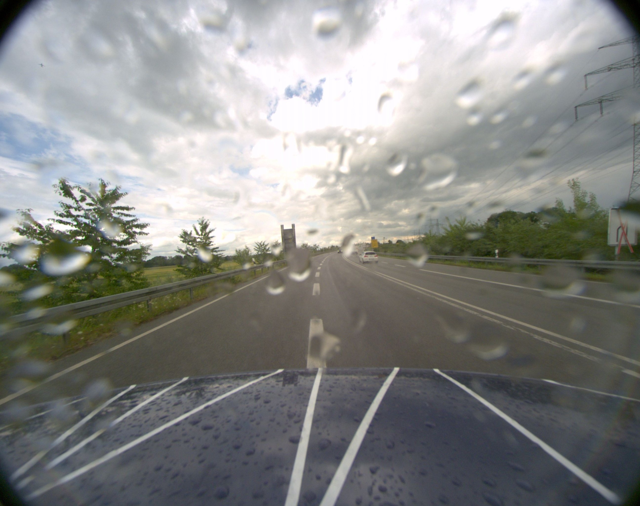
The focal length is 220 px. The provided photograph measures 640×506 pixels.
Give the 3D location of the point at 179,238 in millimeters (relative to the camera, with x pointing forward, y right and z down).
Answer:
(19812, -12469, -1487)

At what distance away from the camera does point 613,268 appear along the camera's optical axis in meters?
9.40

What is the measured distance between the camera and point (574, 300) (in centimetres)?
669

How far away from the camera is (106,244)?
37.1 feet

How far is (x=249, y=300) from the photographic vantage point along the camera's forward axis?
799 cm

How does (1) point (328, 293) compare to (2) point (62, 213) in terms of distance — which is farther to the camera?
(2) point (62, 213)

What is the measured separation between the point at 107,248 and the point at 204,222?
1004 cm

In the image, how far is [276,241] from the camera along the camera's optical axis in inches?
1971

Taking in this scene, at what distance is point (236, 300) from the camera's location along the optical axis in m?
8.20

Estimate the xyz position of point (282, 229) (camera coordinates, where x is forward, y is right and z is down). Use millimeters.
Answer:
(45145, -7813, -5302)

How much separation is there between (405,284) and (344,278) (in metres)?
3.92

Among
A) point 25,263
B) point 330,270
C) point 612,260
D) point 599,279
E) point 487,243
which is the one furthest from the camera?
point 487,243

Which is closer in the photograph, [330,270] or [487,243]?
[330,270]

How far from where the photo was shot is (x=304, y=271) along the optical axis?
1867cm

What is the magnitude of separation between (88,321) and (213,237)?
693 inches

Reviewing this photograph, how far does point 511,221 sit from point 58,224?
34201 mm

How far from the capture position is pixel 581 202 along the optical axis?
1440 cm

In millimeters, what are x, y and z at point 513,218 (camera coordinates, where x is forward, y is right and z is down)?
(23396, 20023, -3837)

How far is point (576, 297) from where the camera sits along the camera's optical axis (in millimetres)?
7156

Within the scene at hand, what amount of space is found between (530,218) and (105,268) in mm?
33283

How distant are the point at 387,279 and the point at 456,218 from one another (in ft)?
79.2

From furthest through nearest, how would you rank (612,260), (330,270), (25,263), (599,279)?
1. (330,270)
2. (612,260)
3. (599,279)
4. (25,263)

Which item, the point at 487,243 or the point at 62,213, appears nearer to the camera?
the point at 62,213
